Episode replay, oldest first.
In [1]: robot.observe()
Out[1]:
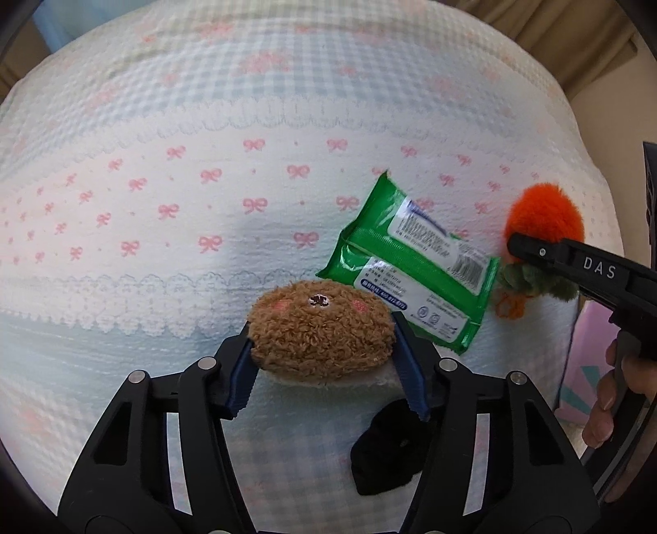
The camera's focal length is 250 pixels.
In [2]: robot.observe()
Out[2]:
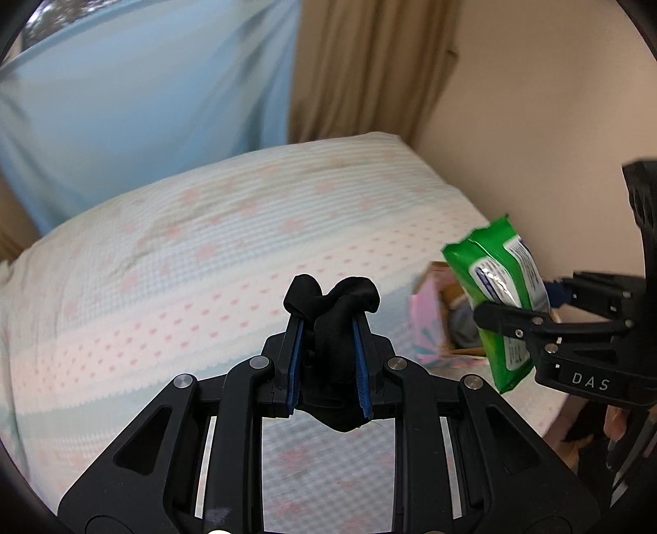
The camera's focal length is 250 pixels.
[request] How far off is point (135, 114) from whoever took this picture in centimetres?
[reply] 53.4
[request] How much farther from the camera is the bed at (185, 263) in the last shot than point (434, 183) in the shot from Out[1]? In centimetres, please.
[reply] 26.1
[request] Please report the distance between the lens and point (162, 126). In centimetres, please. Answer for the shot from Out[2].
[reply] 62.1
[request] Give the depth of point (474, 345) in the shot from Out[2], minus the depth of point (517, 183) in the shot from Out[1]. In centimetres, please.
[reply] 17.4
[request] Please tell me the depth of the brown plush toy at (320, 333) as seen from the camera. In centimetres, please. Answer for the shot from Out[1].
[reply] 9.1
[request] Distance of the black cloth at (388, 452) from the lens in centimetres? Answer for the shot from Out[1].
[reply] 11.0
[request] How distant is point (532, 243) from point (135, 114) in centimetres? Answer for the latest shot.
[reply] 134.1
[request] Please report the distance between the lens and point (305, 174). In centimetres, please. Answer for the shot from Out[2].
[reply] 60.7
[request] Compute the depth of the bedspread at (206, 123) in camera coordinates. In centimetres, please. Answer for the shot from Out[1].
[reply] 15.1
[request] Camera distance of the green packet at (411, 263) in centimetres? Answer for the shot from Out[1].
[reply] 13.0
